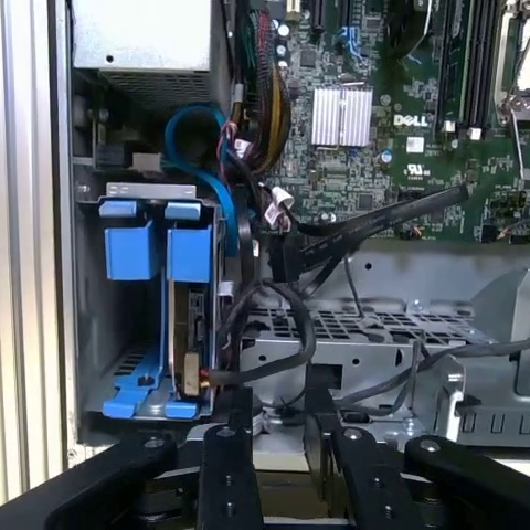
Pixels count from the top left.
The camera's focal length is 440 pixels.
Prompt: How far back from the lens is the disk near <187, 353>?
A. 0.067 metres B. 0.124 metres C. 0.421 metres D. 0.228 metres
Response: D. 0.228 metres

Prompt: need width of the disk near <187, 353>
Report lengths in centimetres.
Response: 1.7 centimetres

